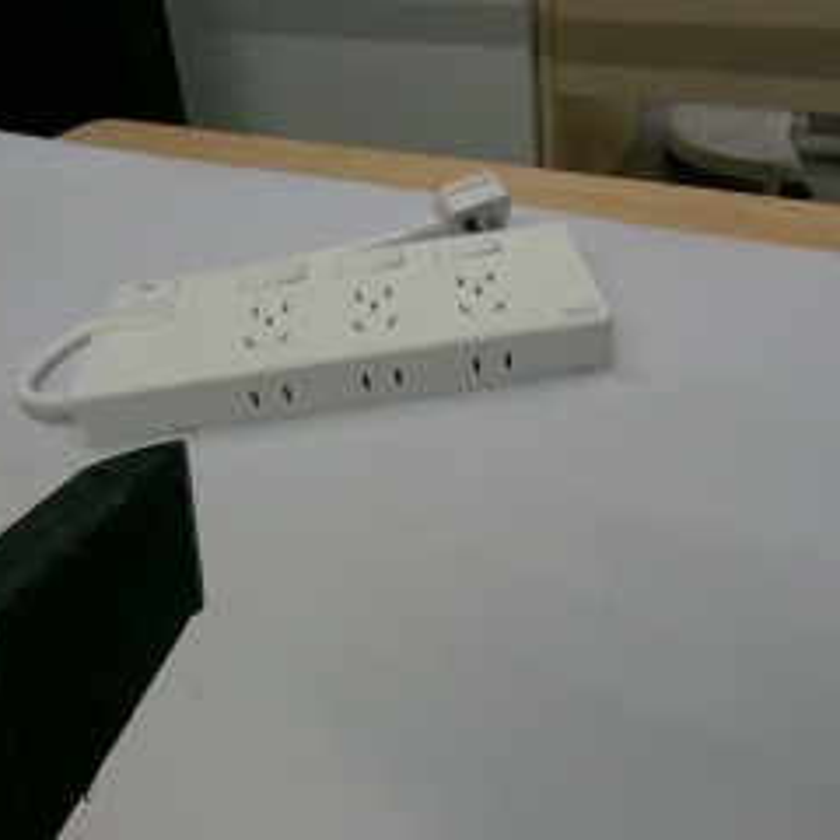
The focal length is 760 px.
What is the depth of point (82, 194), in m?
0.51
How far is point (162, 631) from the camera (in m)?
0.09
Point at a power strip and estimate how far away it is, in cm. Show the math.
Location: (379, 323)
Endpoints: (78, 372), (597, 290)
Size in the image = √((597 - 78)² + (372 - 290)²) = 525 px
Physical size ≈ 21.0 cm
Distance = focal length · physical size / size in the image = 760 · 21.0 / 525 = 30.4 cm
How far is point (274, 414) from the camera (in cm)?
30.2
